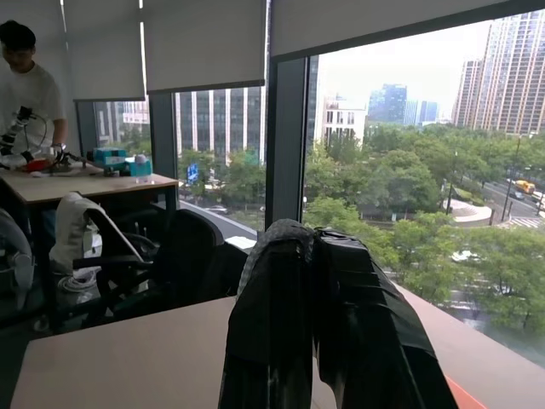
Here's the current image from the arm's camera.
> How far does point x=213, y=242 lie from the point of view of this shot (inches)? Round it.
35
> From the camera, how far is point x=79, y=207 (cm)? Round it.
112
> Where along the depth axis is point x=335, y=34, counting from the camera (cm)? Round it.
75
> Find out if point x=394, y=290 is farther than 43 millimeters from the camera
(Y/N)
Y
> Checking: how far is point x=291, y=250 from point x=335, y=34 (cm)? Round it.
79
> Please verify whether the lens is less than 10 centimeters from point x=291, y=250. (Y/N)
Y
